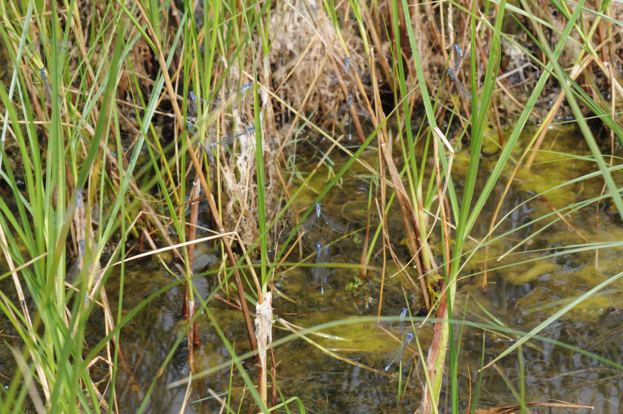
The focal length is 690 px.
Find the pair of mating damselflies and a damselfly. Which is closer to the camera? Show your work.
Pair of mating damselflies: pixel (307, 227), depth ≈ 46.0 cm
Damselfly: pixel (319, 270), depth ≈ 50.8 cm
Compare the depths: 46.0 < 50.8
Closer to the camera: pair of mating damselflies
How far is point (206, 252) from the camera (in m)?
0.548
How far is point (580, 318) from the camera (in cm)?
46.7
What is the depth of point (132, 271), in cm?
52.5
